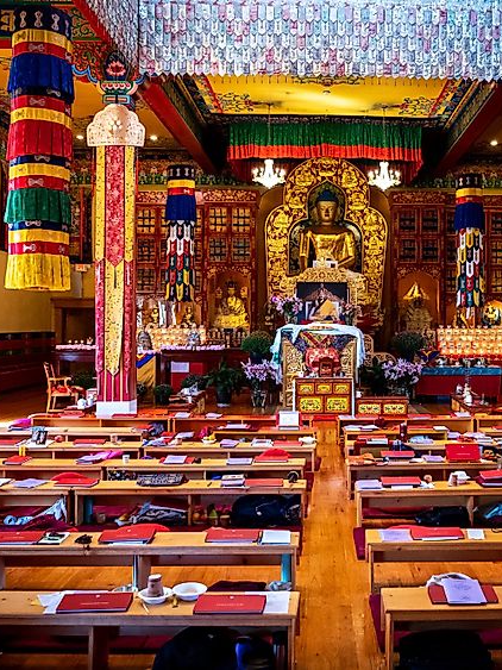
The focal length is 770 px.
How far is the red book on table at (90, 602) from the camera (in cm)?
284.6
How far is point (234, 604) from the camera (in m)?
2.818
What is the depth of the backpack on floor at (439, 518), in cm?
495.3
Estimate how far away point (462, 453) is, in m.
5.801
